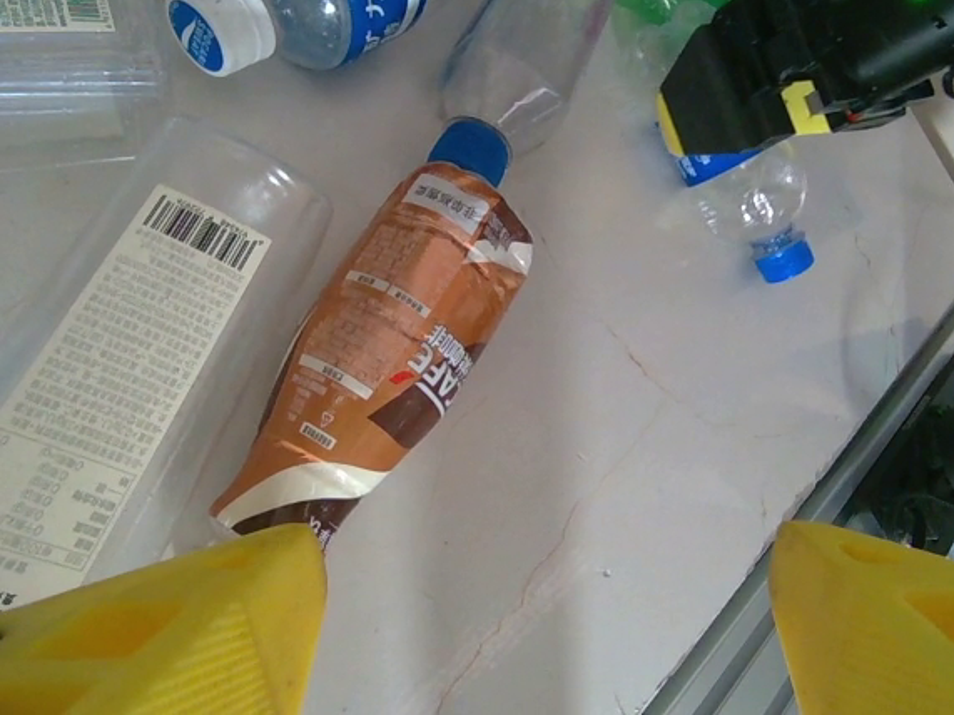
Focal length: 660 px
Forward distance along the gripper's pointing direction, fingertips to the white label?
A. 3.4 cm
B. 7.3 cm
Answer: B
The blue cap: still ahead of the fingertips after they advance 16 cm in the direction they face?
A. Yes
B. No
Answer: A
Could you tell me how far to the left or right the brown bottle is from the fingers?
A. right by 4.6 cm
B. left by 4.6 cm
Answer: B
Project the fingertip-to-brown bottle vector onto the approach axis: how long is it?
A. 10.9 cm
B. 22.1 cm
C. 44.9 cm
D. 91.3 cm
Answer: A
Left or right of the gripper: the white label?
A. left
B. right
Answer: A
If I wanted my jaws lined up with the blue cap, how far would I slide sideways?
A. right by 13.8 cm
B. left by 13.8 cm
Answer: A
